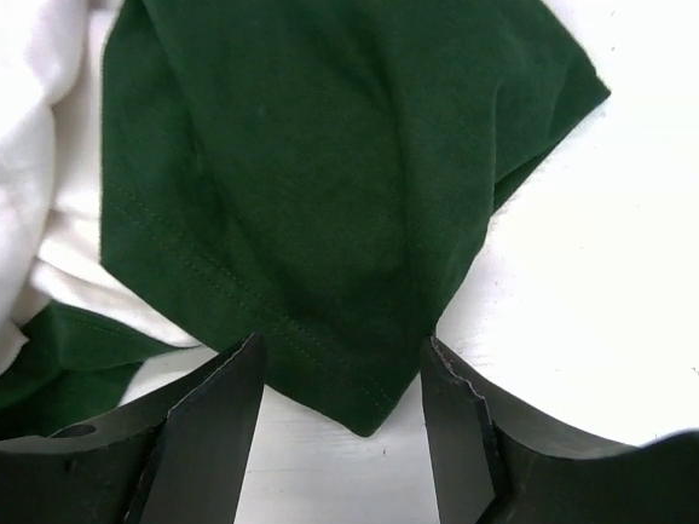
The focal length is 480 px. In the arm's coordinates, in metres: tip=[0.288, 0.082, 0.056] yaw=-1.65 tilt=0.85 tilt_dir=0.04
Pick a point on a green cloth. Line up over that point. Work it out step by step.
Green cloth: at (315, 159)
Going straight down, the gripper lands at: (353, 339)
Gap right in the image ≈ -0.011 m
Gap up in the image ≈ 0.061 m
Image right, in the arm's axes = (cos(yaw), sin(yaw)) = (cos(-1.65), sin(-1.65)) = (-0.079, -0.997)
Image up, in the arm's axes = (-sin(yaw), cos(yaw)) = (0.997, -0.079)
Move = gap right × image right + gap up × image up = -0.011 × (-0.079, -0.997) + 0.061 × (0.997, -0.079) = (0.062, 0.006) m
Goal = tip + move = (0.288, 0.082) + (0.062, 0.006) = (0.350, 0.088) m
Length of the move = √(0.062² + 0.006²) = 0.062 m
Lined up before moving (within 0.02 m)? 0.062 ≥ 0.02, so no
